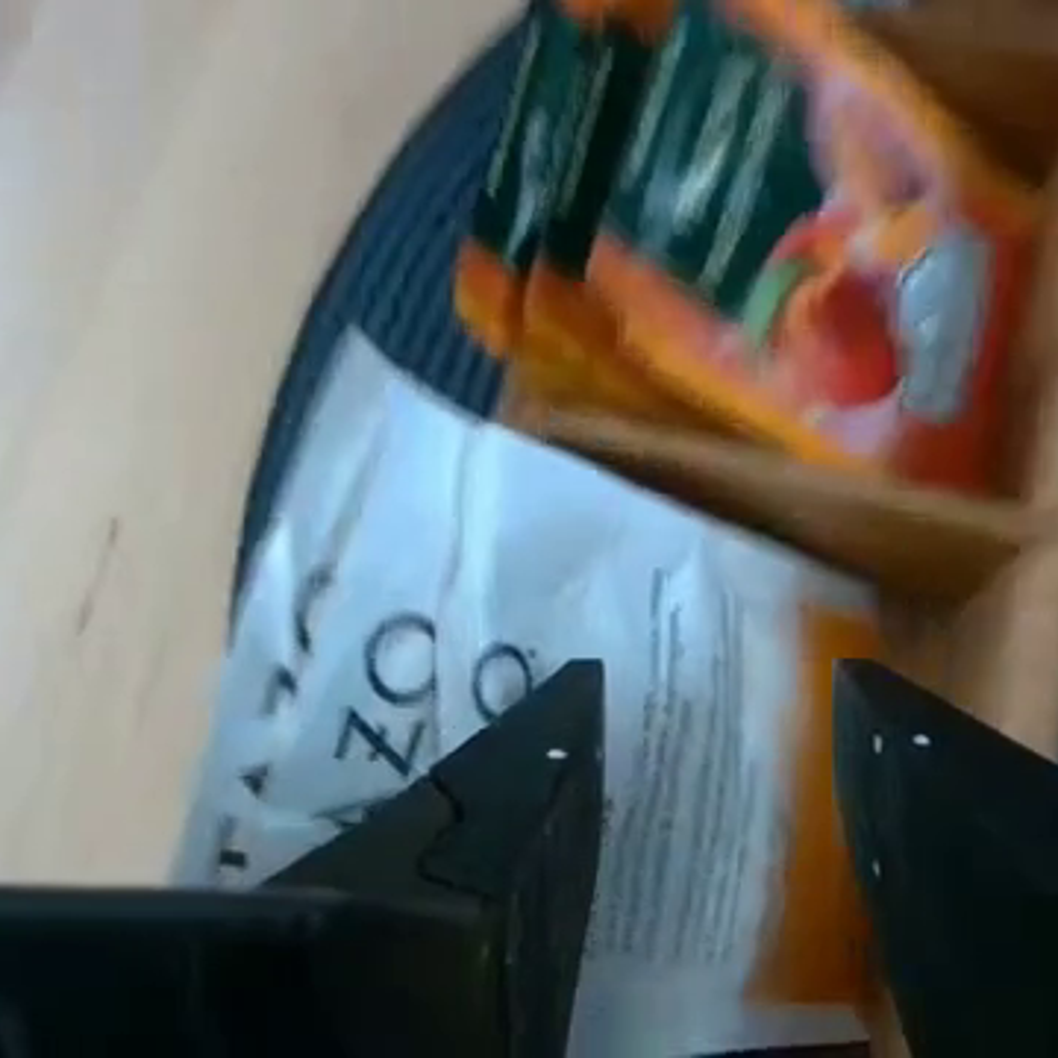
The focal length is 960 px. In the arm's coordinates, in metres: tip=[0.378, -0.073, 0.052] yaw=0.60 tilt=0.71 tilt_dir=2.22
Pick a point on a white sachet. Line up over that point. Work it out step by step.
White sachet: at (509, 648)
Where the gripper would land: (691, 712)
Error right in the image ≈ -0.020 m
Error up in the image ≈ 0.006 m
Image right, in the arm's axes = (cos(yaw), sin(yaw)) = (cos(0.60), sin(0.60)) = (0.825, 0.565)
Image up, in the arm's axes = (-sin(yaw), cos(yaw)) = (-0.565, 0.825)
Move = error right × image right + error up × image up = -0.020 × (0.825, 0.565) + 0.006 × (-0.565, 0.825) = (-0.020, -0.006) m
Target = tip + move = (0.378, -0.073) + (-0.020, -0.006) = (0.358, -0.079) m
Distance to move = √((-0.020)² + (-0.006)²) = 0.021 m
Lined up before the move (within 0.02 m)? 0.021 ≥ 0.02, so no
